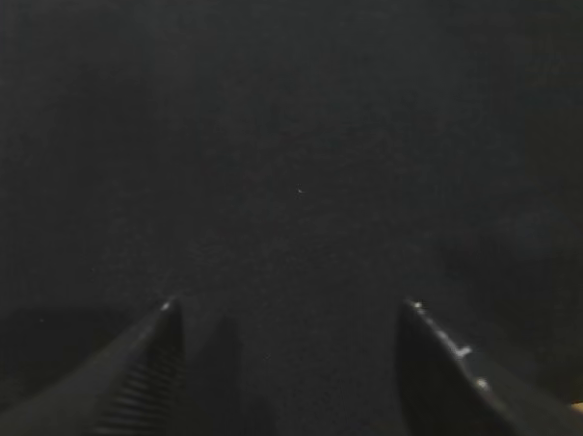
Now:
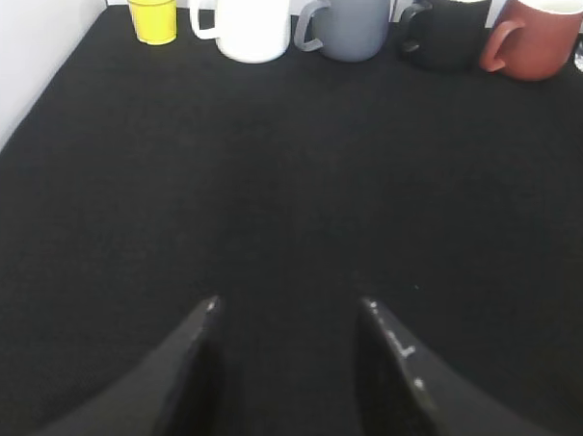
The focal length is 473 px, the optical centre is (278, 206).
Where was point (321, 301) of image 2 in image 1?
[207, 239]
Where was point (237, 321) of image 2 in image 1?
[119, 288]
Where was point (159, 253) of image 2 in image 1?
[3, 235]
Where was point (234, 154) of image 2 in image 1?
[66, 87]
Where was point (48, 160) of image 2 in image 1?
out of view
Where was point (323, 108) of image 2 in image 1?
[161, 5]
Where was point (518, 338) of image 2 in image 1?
[407, 220]
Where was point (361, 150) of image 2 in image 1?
[217, 51]
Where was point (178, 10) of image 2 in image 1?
out of view
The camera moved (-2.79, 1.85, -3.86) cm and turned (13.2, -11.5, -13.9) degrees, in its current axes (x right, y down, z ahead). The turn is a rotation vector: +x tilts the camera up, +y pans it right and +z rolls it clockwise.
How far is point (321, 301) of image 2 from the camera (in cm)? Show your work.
In image 1: (207, 239)
Lens distortion: small
Corrected for the turn = (207, 239) rotated by (-13.2, 11.5, 13.9) degrees = (282, 343)
Parallax in y = 343 − 301 = 42 px
Pixels from centre = 343 − 206 = 137 px
Depth = (focal length × move down − pixels from centre × move ahead) / parallax = (473 × 1.85 − 137 × (-3.86)) / 42 = (875.05 − (-528.82)) / 42 = 1403.87 / 42 = 33.4 cm
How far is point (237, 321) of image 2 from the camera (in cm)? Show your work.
In image 1: (119, 288)
Lens distortion: small
Corrected for the turn = (119, 288) rotated by (-13.2, 11.5, 13.9) degrees = (184, 368)
Parallax in x = 184 − 237 = -53 px
Pixels from centre = 184 − 278 = -94 px
Depth = (focal length × move right − pixels from centre × move ahead) / parallax = (473 × (-2.79) − (-94) × (-3.86)) / (-53) = (-1319.67 − 362.84) / (-53) = -1682.51 / (-53) = 31.7 cm
